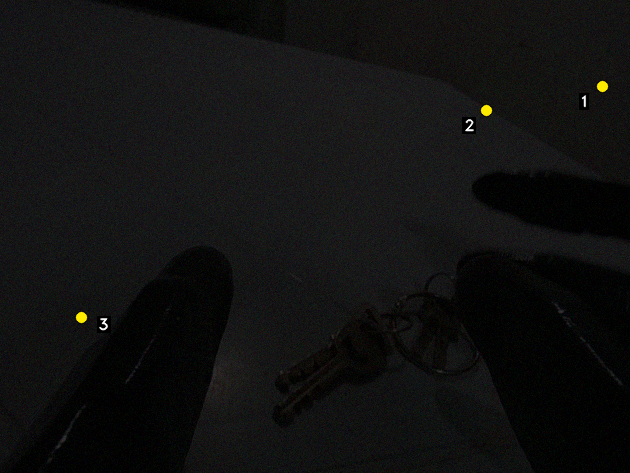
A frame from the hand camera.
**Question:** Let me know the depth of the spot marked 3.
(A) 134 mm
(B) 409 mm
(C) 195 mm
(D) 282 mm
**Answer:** (A) 134 mm

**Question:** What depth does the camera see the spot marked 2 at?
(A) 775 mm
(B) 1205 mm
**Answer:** (A) 775 mm

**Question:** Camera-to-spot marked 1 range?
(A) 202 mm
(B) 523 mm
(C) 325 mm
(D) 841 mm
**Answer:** (D) 841 mm

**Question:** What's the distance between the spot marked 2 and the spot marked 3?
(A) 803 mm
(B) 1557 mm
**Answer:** (A) 803 mm

